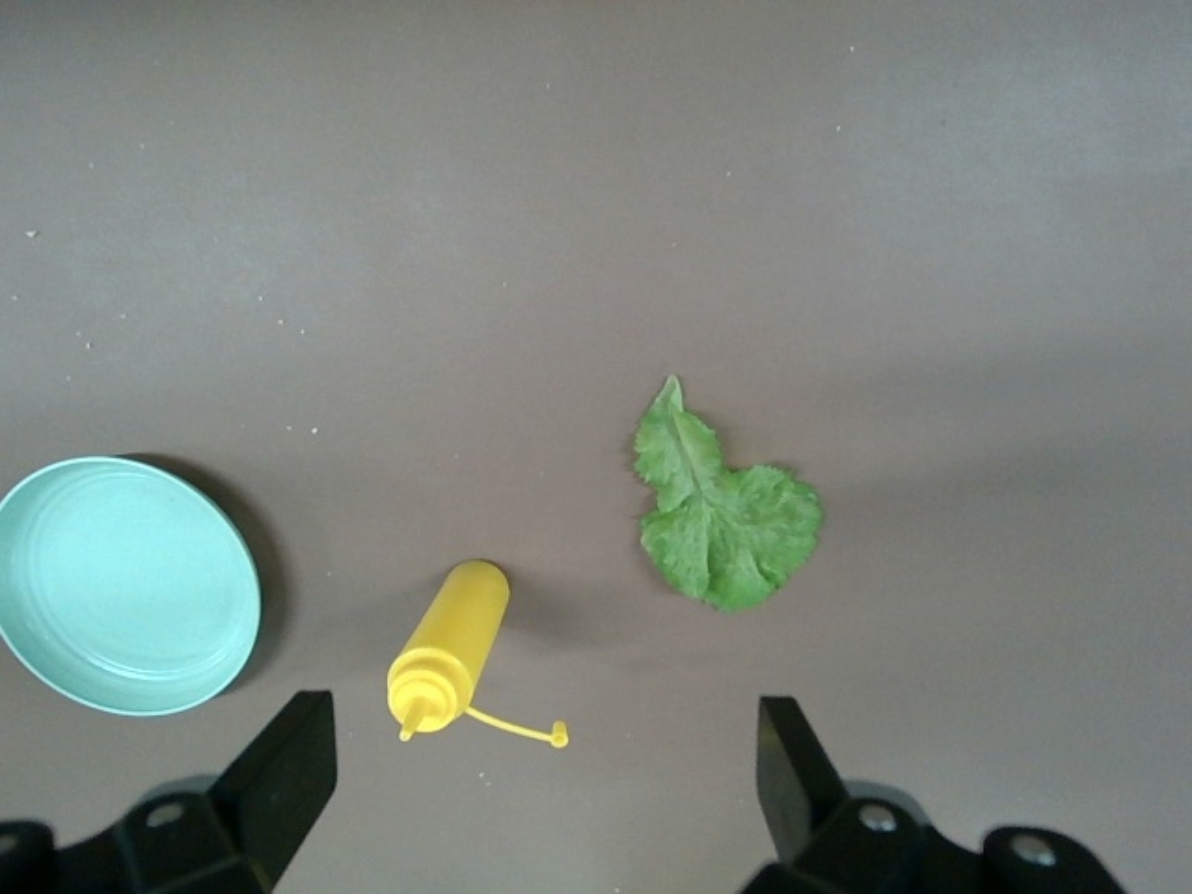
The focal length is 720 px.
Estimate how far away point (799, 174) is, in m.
0.459
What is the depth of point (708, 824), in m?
0.570
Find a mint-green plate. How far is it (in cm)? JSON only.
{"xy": [131, 595], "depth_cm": 53.1}
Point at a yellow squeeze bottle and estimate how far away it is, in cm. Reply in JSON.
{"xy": [436, 669], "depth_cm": 38.6}
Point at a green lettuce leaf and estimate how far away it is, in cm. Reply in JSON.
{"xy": [727, 535], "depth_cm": 50.2}
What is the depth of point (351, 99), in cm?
45.4
